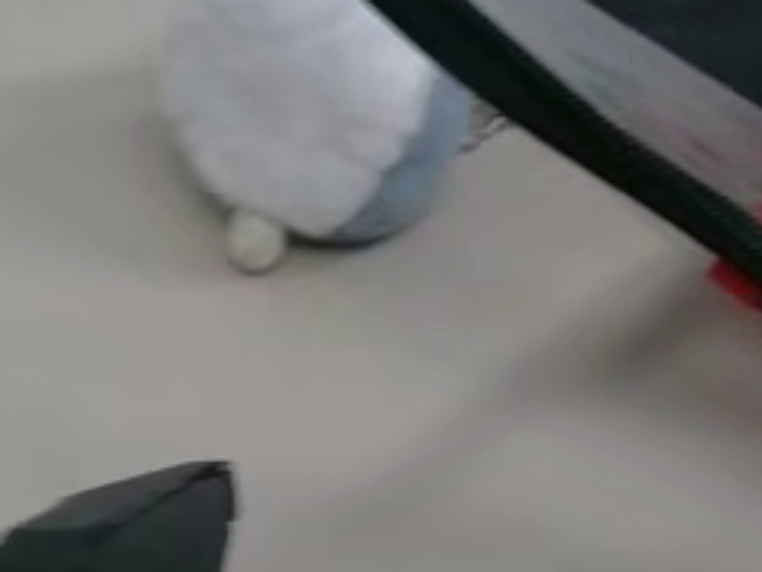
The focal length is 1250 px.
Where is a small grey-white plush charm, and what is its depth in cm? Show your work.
Position in the image: (314, 96)
Edges: (175, 20), (405, 228)
Apparent size = √((405 - 175)² + (228 - 20)²) = 310 px
True size ≈ 5.5 cm
Distance = focal length × true size / apparent size = 1250 × 5.5 / 310 = 22.2 cm
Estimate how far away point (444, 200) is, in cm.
26.7
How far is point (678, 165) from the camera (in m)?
0.168
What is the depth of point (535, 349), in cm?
23.7
